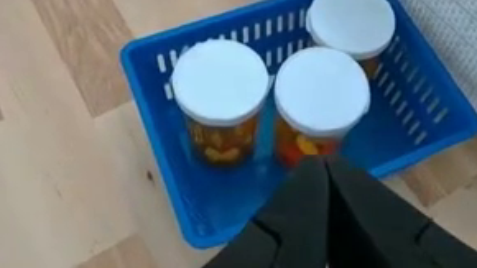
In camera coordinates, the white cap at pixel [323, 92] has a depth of 25.4 cm.
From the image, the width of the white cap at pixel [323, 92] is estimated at 4.5 cm.
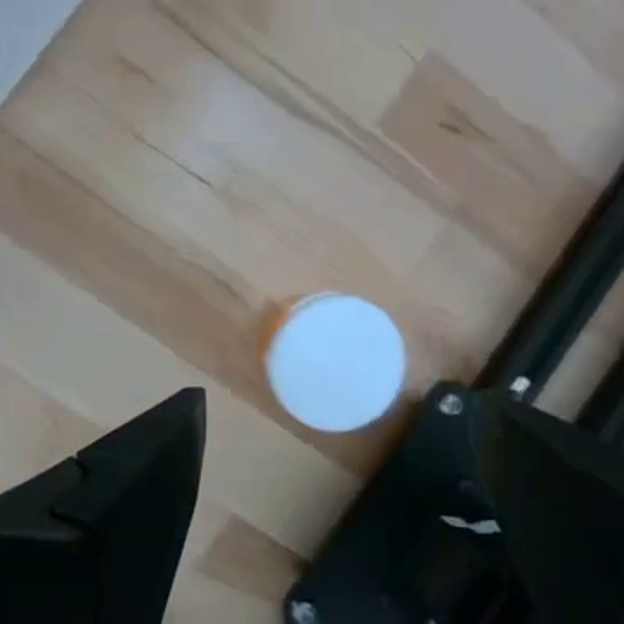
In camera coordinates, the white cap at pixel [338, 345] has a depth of 18.6 cm.
